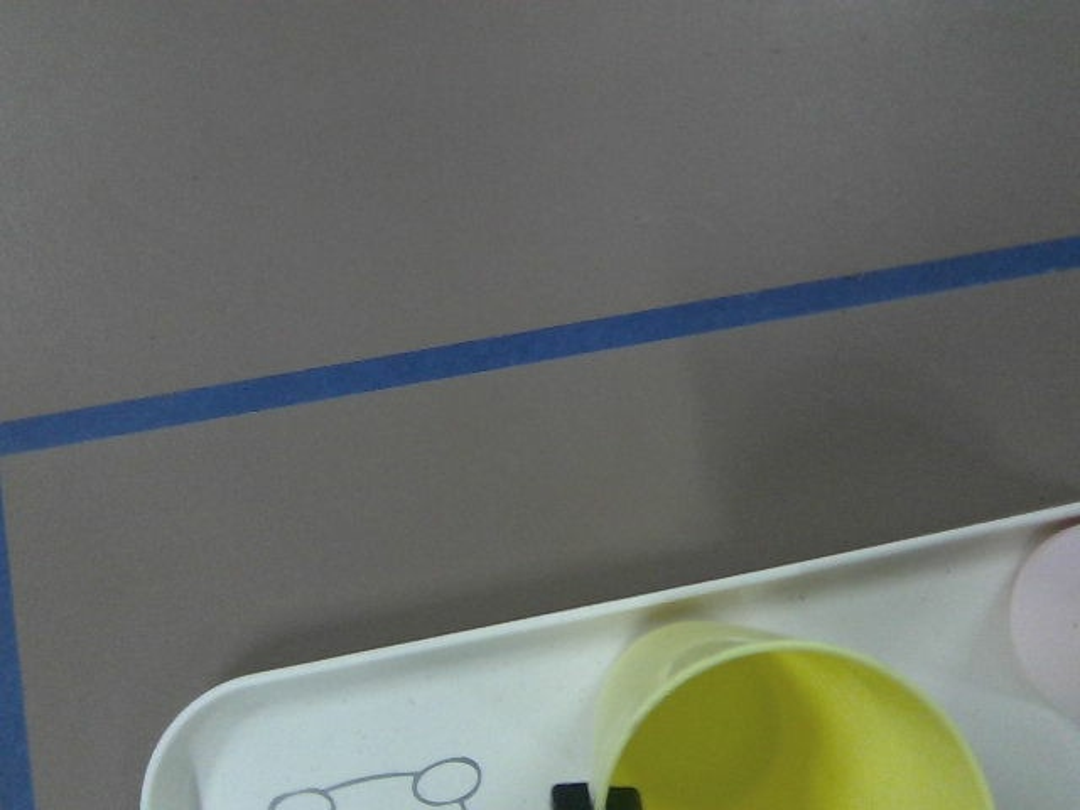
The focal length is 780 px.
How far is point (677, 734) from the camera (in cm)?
22.2
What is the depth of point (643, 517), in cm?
23.0
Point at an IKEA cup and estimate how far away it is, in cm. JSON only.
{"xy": [718, 718], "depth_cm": 22.2}
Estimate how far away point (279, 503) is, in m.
0.229
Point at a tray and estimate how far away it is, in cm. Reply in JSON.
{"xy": [469, 721], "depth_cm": 22.2}
